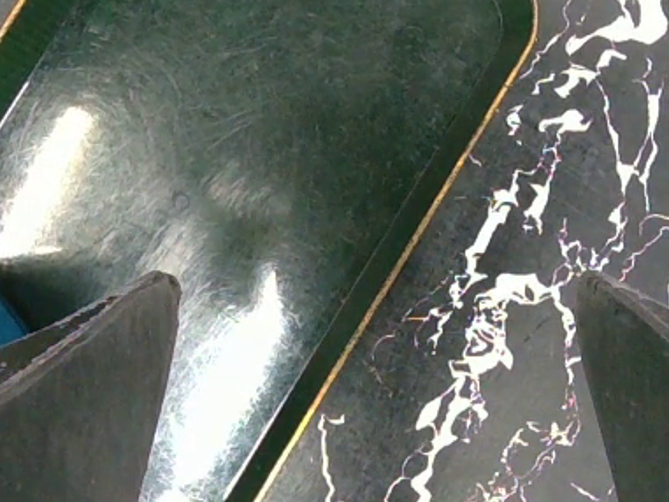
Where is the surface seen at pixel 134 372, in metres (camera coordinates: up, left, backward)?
(-0.021, 0.035, -0.127)

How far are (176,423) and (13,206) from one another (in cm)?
11.4

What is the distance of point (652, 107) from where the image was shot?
29.9 centimetres

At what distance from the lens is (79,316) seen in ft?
0.392

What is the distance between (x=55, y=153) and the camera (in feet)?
0.962

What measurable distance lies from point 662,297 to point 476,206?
0.317 feet

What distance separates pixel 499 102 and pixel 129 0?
0.161 meters

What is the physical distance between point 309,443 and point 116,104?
167 millimetres

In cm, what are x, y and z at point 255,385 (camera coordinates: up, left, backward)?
(-5.7, 3.3, -30.3)

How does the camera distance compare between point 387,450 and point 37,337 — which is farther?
point 387,450

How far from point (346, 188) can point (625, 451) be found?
0.637 feet

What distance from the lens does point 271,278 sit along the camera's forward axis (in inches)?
11.77

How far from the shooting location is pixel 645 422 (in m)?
0.109

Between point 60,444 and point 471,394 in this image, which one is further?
point 471,394

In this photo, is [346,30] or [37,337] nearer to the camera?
[37,337]

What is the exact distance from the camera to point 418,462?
0.309 m

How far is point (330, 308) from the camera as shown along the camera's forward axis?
0.301 metres

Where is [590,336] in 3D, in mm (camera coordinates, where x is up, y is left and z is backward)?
(-17, -52, -137)

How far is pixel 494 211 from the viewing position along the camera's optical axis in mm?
301

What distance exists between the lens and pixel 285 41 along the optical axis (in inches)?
11.47
